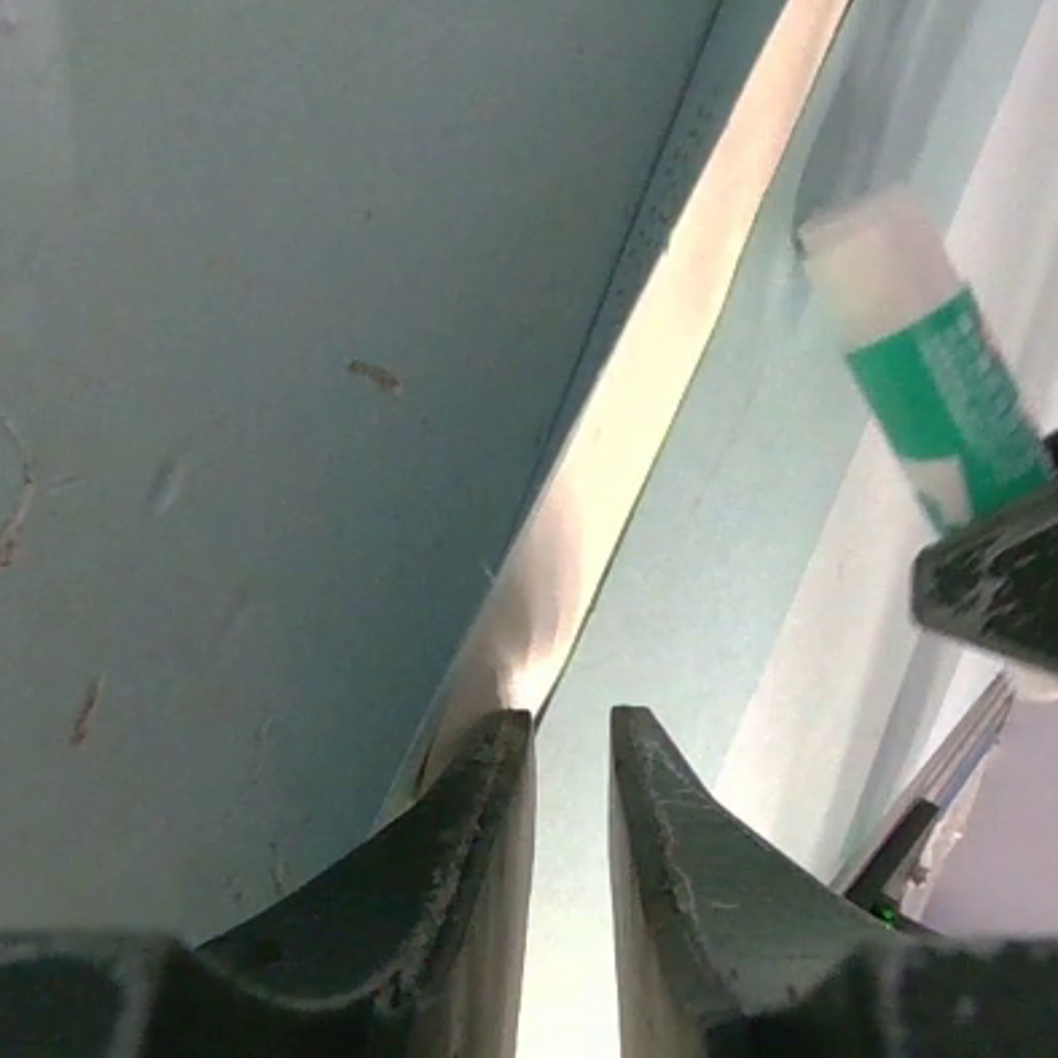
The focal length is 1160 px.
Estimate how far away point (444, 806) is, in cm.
10.8
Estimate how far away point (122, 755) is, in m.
0.10
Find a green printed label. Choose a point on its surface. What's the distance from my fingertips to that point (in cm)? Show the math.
Where the fingertips would meet: at (557, 743), depth ≈ 14.9 cm
Green printed label: at (927, 371), depth ≈ 16.2 cm
Forward = object depth − fingertip depth = 16.2 − 14.9 = 1.3 cm
Right of the fingertips ≈ 5.2 cm
Down from the fingertips ≈ -5.0 cm
Distance = √(forward² + right² + down²) = √(1.3² + 5.2² + (-5.0)²) = 7.3 cm
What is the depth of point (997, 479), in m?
0.16
